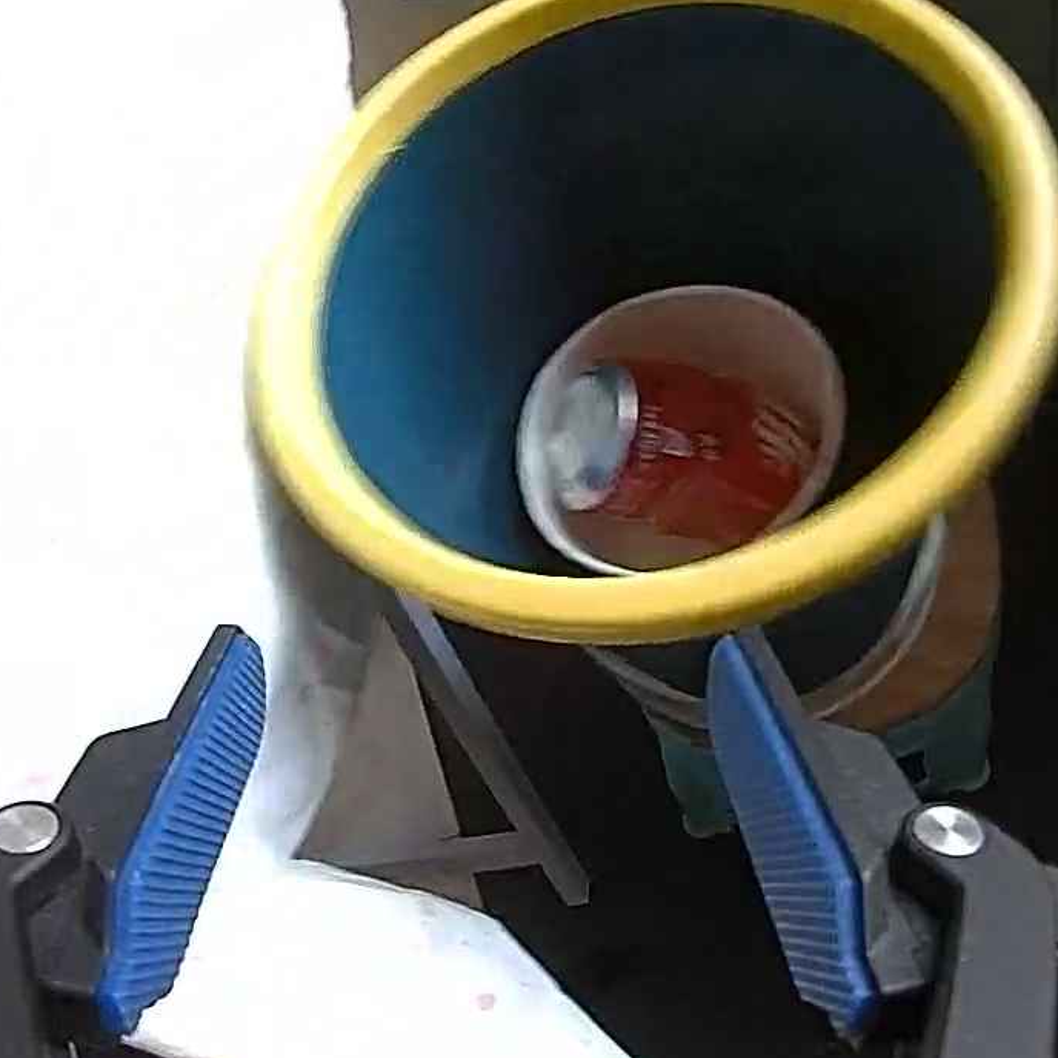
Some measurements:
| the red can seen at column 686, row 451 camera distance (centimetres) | 37 |
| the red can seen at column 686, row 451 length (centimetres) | 10 |
